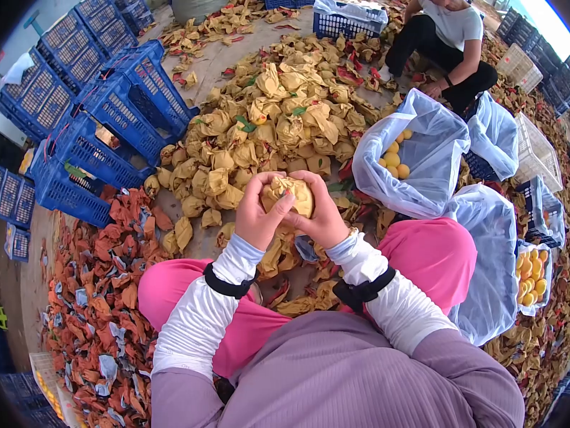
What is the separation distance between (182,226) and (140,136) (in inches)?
17.32

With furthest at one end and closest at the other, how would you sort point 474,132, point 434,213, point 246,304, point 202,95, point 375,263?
1. point 202,95
2. point 474,132
3. point 434,213
4. point 246,304
5. point 375,263

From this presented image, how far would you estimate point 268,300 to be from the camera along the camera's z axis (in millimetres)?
721

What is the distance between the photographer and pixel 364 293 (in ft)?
1.114

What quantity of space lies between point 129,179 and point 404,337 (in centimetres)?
109.7

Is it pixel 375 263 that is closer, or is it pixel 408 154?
pixel 375 263

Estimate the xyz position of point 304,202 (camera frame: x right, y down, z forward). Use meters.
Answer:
(0.029, -0.017, 0.326)

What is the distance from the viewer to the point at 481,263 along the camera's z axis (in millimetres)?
529

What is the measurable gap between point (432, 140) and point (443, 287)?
733mm

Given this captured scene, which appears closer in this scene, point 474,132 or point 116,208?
point 474,132

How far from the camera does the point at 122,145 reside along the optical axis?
0.937 m

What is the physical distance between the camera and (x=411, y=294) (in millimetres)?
302

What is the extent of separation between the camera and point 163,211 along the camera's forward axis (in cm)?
86.5

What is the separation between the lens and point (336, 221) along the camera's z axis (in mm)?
337

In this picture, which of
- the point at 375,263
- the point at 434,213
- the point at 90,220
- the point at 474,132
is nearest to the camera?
the point at 375,263

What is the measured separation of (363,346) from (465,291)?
242 millimetres

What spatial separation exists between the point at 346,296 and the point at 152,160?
3.228 feet

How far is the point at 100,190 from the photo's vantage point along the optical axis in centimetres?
84.5

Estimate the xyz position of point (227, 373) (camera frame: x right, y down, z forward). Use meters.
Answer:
(-0.126, 0.342, 0.367)

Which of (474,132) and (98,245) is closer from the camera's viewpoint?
(474,132)

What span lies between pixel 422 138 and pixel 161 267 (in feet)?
3.438

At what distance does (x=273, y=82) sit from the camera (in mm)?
644

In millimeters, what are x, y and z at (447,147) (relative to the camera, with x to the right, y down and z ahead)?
(642, -270, 661)
